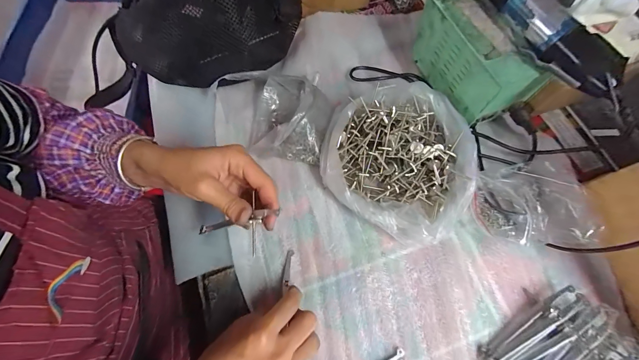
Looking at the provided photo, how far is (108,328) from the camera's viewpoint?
291 millimetres

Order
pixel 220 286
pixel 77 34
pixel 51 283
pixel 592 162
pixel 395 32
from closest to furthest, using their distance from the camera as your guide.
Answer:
pixel 51 283, pixel 220 286, pixel 592 162, pixel 395 32, pixel 77 34

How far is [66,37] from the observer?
684 millimetres

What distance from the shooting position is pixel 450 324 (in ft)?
0.996

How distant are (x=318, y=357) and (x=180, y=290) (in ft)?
0.655

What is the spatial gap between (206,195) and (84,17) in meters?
0.741

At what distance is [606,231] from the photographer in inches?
11.43

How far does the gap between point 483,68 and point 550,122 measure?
0.167 meters

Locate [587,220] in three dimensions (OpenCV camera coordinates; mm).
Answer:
(281, 43, 297)

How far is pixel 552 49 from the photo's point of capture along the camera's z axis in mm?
283

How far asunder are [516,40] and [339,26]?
243mm

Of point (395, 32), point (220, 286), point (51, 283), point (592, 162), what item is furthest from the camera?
point (395, 32)

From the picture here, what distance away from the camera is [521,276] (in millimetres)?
318

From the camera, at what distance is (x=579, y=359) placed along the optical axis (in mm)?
274

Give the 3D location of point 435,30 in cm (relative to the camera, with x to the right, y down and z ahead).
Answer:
(14.7, -19.1, 36.1)

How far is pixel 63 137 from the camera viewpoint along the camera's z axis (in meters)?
0.274

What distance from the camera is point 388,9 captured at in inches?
18.44

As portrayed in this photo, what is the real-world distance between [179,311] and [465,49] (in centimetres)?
47.6

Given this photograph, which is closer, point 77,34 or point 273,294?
point 273,294

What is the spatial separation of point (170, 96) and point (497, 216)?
0.455 metres

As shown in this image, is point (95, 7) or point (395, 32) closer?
point (395, 32)

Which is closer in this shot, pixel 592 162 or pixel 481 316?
pixel 481 316

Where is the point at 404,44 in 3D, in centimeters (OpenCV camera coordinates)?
(13.1, -20.8, 43.5)
